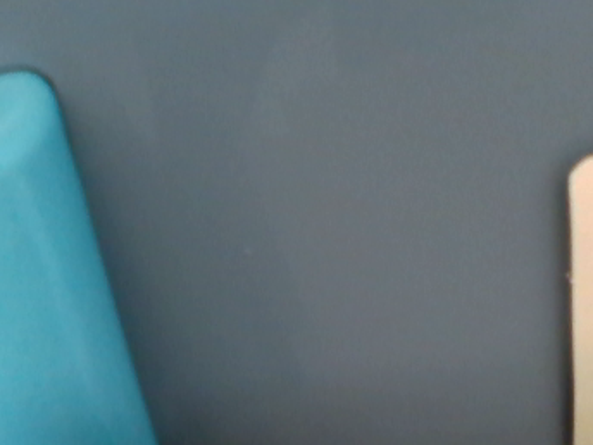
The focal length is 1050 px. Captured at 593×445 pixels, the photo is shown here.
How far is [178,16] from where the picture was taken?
112 mm

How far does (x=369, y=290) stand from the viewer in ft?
0.453

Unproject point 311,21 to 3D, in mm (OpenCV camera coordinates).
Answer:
(2, -22, 115)

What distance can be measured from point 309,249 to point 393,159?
1.6 centimetres

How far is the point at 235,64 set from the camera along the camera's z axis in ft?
0.381

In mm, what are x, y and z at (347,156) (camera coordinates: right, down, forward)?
(6, -8, 125)

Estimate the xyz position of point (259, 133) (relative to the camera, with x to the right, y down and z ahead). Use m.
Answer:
(-0.004, -0.010, 0.122)

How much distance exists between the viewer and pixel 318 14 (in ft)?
0.375

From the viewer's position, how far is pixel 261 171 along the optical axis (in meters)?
0.125

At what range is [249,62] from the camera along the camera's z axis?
116 millimetres

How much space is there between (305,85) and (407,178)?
0.75 inches

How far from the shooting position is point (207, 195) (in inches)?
4.95

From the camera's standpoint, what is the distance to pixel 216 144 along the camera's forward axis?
0.121 metres

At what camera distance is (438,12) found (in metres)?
0.117
